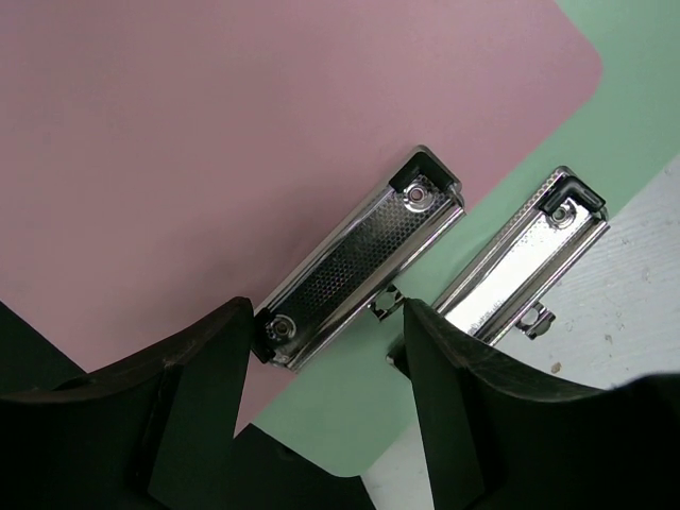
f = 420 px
Operator: Please check if the fingers are aligned to the pink clipboard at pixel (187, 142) within 5 centimeters. Write 1 for yes and 0 for no.
Robot: 0
Operator: fingertips to the pink clipboard, forward component along the gripper's axis only, in cm? Number only.
Robot: 4.7
